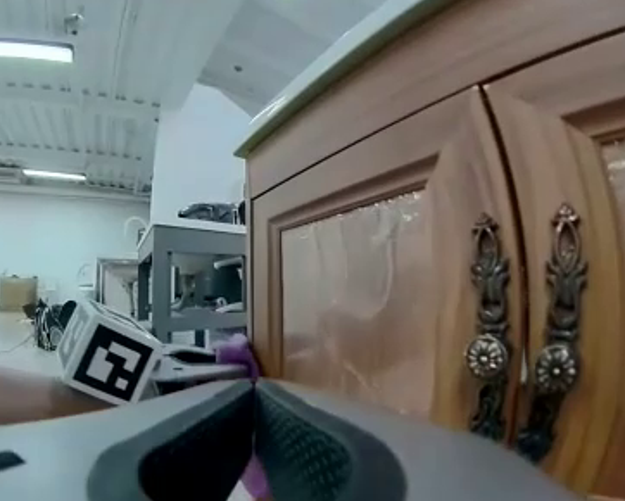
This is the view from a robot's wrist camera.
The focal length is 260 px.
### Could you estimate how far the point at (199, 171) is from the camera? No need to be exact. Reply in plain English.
In camera coordinates, the point at (199, 171) has a depth of 347cm.

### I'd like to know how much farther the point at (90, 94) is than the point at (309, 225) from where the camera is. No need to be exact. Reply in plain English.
The difference in camera distance, the point at (90, 94) minus the point at (309, 225), is 191cm.

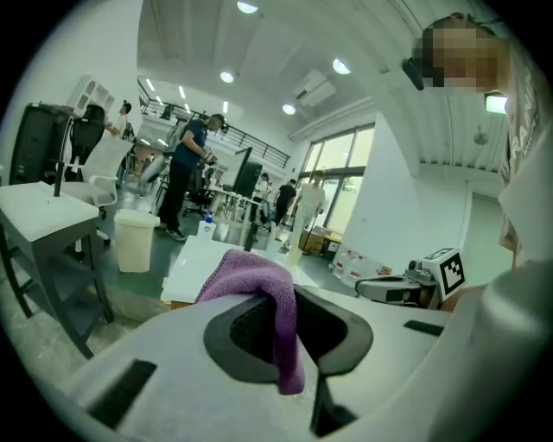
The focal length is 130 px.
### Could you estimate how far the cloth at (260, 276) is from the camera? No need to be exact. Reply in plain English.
In camera coordinates, the cloth at (260, 276) has a depth of 9cm.

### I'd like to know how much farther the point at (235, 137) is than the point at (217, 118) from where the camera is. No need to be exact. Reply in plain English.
The difference in camera distance, the point at (235, 137) minus the point at (217, 118), is 400cm.

